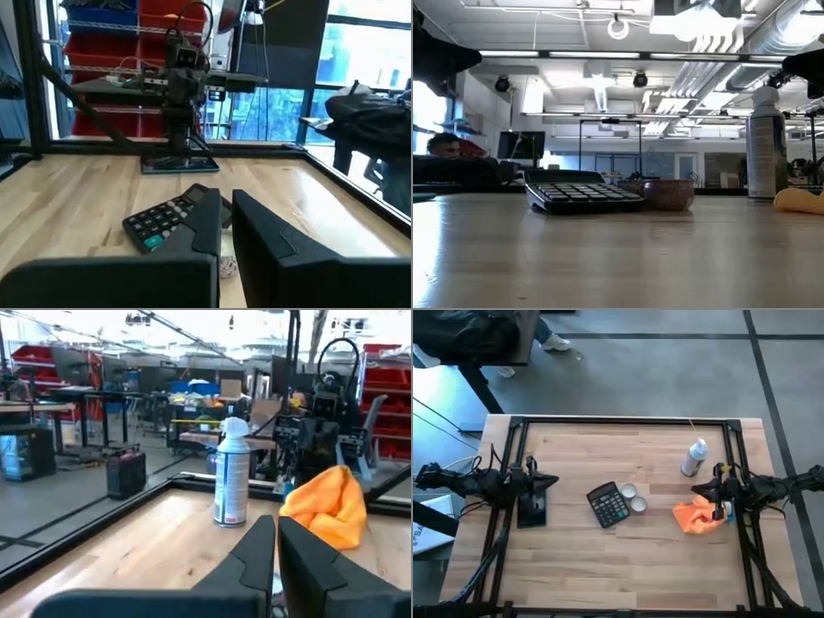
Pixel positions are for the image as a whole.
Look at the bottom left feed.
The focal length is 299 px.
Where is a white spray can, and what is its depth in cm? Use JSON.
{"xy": [230, 471], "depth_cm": 59.3}
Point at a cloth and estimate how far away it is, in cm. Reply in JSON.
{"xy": [328, 507], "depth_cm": 59.6}
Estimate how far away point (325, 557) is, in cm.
7.3
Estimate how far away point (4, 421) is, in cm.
360.3
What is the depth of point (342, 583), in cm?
6.0
